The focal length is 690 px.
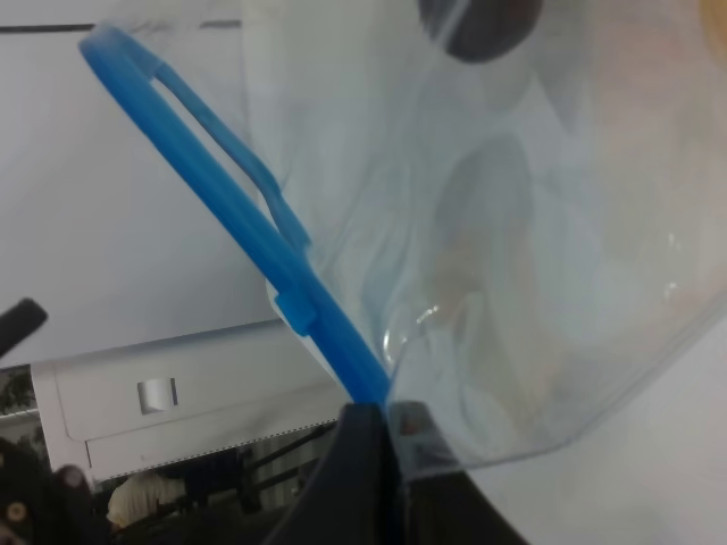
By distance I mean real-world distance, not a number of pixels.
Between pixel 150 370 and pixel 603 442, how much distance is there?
136.7 centimetres

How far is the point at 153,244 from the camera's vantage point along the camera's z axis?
0.934m

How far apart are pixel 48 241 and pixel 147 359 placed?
70.1 centimetres

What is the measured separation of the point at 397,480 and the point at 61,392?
154.6cm

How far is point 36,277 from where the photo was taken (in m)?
0.886

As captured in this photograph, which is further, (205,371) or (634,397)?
(205,371)

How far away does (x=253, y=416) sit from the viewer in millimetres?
1704

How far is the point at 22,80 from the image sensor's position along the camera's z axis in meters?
0.804

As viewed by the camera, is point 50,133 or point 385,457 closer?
point 385,457

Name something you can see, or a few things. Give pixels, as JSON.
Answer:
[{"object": "strip", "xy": [285, 295]}]

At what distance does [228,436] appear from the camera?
169.4 cm

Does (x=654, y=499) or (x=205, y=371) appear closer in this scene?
(x=654, y=499)

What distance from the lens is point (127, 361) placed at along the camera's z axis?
1516 millimetres

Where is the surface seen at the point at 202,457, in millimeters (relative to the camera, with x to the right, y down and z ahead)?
(-398, 447, 1697)

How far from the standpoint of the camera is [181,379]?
62.20 inches

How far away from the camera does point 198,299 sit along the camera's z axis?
0.993 m

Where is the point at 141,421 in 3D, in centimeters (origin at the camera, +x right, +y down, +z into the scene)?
(-50.9, 33.6, 158.0)
